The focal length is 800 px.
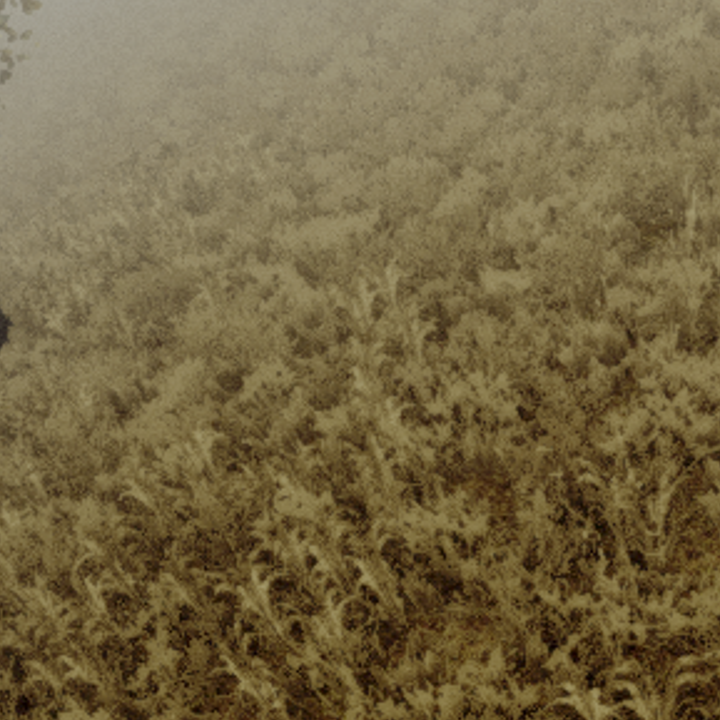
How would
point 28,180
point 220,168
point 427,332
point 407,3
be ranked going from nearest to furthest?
point 427,332, point 220,168, point 407,3, point 28,180

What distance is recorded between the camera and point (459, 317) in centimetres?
679

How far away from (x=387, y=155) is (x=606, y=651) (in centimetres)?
698

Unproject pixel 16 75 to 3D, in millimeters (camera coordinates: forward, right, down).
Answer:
(27930, -12224, -9899)

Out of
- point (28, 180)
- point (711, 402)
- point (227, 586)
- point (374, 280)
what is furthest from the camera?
point (28, 180)

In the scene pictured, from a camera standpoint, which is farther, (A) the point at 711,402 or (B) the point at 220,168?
(B) the point at 220,168

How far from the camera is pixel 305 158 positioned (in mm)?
10907

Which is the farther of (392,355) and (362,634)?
(392,355)

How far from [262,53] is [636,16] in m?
8.28

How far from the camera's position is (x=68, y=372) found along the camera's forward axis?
8017 mm

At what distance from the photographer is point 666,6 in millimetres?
9869

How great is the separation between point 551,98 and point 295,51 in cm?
615

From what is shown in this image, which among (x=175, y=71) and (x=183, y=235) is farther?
(x=175, y=71)

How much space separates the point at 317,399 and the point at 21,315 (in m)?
4.56

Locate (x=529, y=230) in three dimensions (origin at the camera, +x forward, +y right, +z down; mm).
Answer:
(7164, 1381, -1060)

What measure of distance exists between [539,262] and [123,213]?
6.33 metres

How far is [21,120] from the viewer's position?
67.6ft

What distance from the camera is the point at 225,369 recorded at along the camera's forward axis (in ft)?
23.6

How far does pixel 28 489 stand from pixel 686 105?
23.0 ft

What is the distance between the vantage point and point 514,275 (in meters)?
6.58

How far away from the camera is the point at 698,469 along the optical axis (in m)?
4.92

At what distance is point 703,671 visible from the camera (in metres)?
3.90
